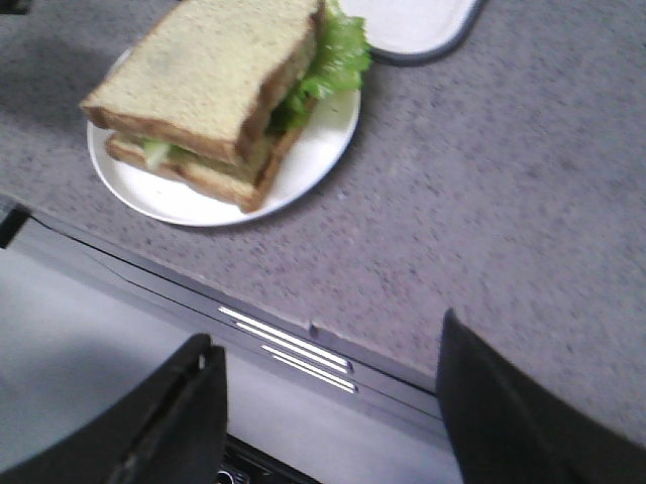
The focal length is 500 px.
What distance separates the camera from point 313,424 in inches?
43.75

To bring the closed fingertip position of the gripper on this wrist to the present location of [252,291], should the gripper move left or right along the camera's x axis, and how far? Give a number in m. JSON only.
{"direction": "left", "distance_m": 0.043}

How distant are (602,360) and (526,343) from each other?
0.126ft

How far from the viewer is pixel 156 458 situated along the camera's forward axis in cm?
7.6

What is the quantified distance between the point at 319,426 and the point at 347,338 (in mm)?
905

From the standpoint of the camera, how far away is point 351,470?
107.4 cm

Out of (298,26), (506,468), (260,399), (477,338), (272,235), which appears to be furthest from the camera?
(260,399)

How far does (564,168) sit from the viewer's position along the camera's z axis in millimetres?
313

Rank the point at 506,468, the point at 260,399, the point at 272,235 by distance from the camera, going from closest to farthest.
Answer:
the point at 506,468 → the point at 272,235 → the point at 260,399

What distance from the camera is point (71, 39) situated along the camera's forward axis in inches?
15.88

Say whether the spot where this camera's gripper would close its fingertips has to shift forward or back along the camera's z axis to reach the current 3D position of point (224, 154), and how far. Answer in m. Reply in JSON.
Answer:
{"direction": "forward", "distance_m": 0.148}

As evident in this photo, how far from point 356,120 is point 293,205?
3.01 inches

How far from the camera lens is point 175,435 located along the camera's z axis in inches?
3.29

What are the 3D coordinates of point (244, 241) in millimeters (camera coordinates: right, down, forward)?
(-48, 7, 315)

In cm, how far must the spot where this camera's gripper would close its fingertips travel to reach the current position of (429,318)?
17.9

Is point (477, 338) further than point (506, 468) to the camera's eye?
Yes

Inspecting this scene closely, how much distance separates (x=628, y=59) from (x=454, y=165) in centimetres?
14.5

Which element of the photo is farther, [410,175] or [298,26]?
[410,175]

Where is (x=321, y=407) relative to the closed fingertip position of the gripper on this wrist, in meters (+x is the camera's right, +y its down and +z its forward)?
(0.001, 0.367, 1.003)

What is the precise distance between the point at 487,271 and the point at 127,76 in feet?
0.803

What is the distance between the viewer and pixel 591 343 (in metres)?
0.271

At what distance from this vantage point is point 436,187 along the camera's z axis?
317 millimetres

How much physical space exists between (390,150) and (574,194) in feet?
0.380

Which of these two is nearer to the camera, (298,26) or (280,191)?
(298,26)

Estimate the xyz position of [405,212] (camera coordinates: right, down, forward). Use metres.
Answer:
(0.054, -0.011, 0.312)

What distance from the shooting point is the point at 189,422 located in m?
0.090

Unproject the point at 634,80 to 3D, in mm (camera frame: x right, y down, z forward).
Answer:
(210, -100, 334)
